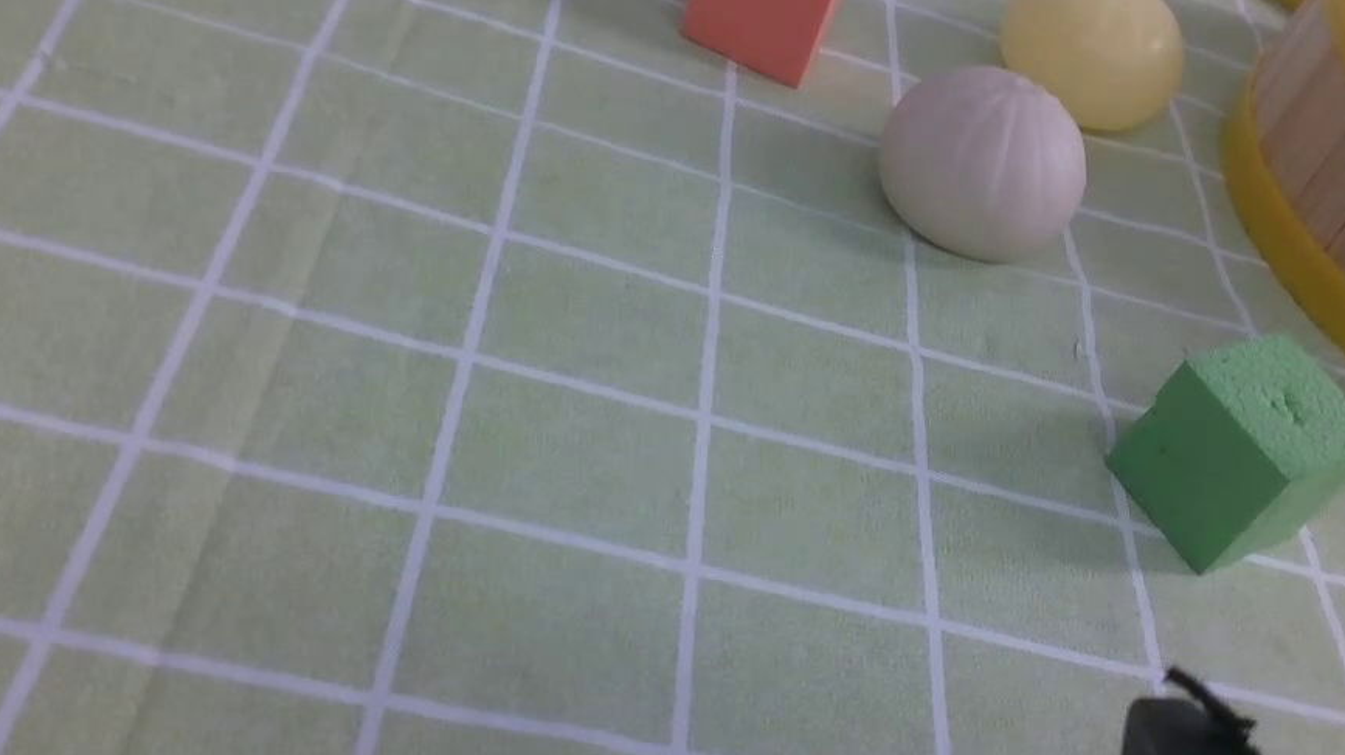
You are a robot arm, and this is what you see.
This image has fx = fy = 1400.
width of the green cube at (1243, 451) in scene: 4.8 cm
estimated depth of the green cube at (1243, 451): 28.1 cm
